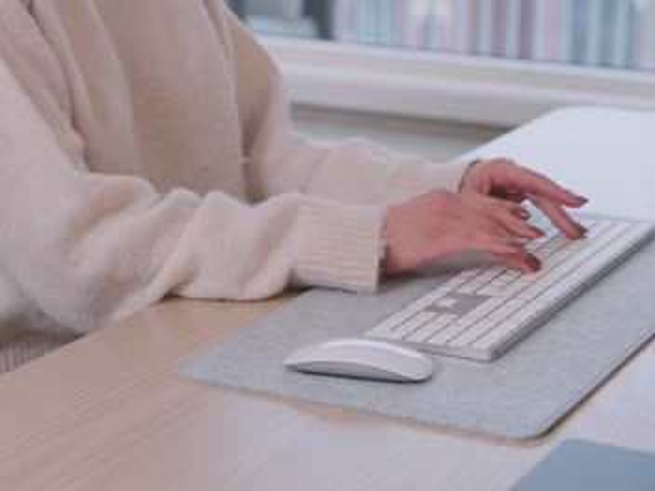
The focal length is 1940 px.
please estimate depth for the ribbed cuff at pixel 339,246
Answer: 59.0 inches
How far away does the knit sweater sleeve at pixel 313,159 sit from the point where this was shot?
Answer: 72.7 inches
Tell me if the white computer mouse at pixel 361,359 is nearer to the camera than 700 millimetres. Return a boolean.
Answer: false
